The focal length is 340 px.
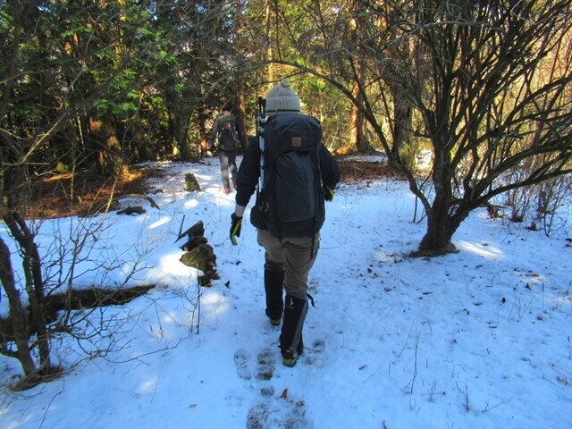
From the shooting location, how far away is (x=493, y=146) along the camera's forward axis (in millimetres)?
3893

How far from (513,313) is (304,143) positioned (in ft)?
9.07

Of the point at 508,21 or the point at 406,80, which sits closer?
the point at 508,21

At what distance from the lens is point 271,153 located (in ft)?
8.35

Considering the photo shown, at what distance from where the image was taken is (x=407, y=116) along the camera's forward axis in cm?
988

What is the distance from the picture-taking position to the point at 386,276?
4.47 metres

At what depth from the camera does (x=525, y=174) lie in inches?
250

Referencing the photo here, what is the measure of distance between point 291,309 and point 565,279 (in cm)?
340

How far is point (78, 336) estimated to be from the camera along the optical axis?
105 inches

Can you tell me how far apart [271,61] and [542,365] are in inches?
149

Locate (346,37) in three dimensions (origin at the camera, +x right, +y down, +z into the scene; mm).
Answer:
(929, -2733, 5215)

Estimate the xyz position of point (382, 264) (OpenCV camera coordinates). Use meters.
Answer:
(1.37, 0.72, 4.84)

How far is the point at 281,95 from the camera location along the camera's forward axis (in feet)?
9.09

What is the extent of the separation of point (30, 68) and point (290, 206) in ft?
6.00

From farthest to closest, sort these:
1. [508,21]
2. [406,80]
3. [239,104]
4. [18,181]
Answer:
1. [239,104]
2. [406,80]
3. [508,21]
4. [18,181]

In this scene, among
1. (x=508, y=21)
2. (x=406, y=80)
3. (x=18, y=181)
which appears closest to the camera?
(x=18, y=181)

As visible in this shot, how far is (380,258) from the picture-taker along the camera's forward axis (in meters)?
5.06

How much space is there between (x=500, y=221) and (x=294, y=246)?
16.5ft

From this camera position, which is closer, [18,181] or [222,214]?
[18,181]

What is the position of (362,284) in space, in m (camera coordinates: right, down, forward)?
(0.98, 0.90, 4.32)

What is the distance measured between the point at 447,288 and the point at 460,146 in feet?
5.65

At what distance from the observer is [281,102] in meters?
2.75
